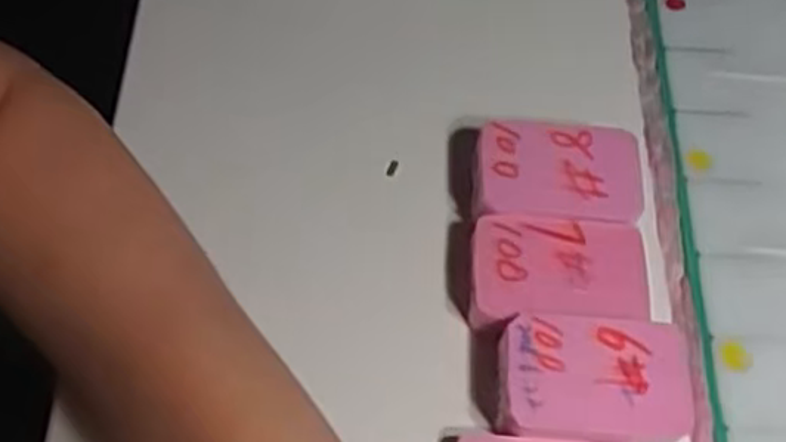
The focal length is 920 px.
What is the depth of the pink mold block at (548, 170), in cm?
40.6
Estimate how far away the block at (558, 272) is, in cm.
38.7
